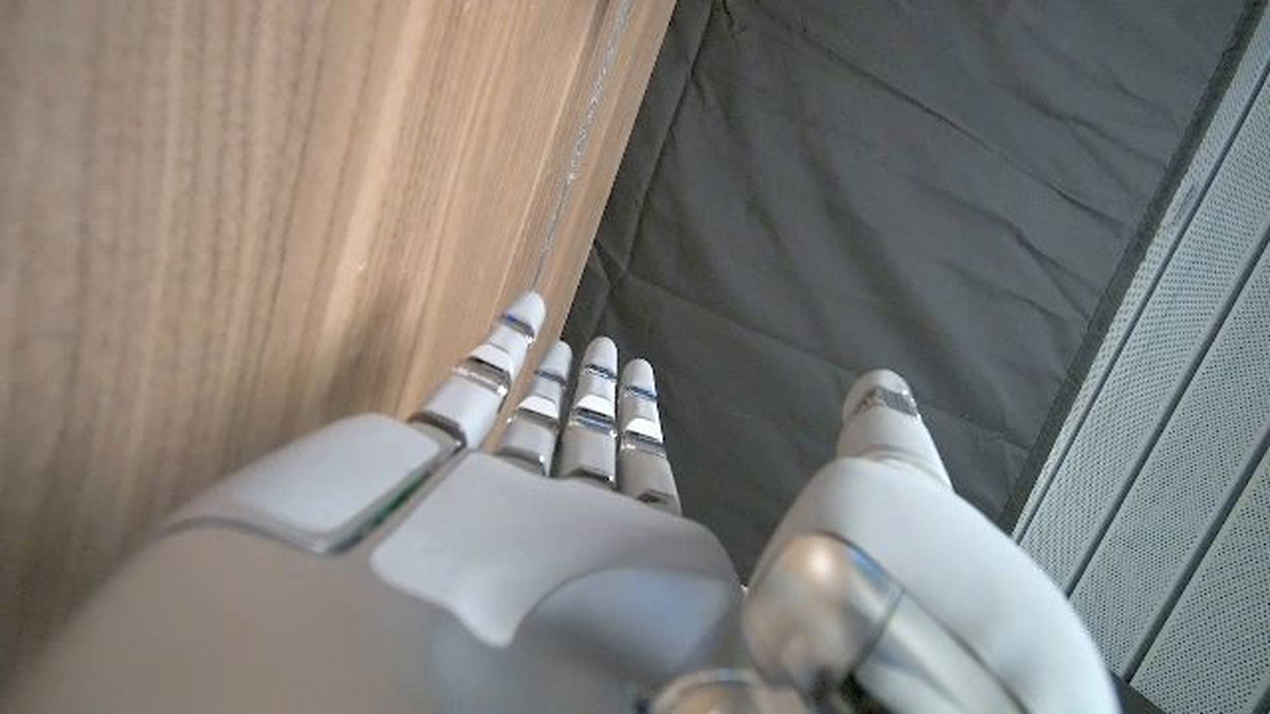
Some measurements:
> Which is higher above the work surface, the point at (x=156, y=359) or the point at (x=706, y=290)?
point at (x=706, y=290)
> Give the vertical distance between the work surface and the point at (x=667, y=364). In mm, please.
165
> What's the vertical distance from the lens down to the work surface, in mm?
103
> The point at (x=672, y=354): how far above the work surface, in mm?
167
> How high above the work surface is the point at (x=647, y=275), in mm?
89
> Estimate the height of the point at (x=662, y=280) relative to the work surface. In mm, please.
112
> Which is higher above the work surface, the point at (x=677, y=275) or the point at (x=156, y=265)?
point at (x=677, y=275)
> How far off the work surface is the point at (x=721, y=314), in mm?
216
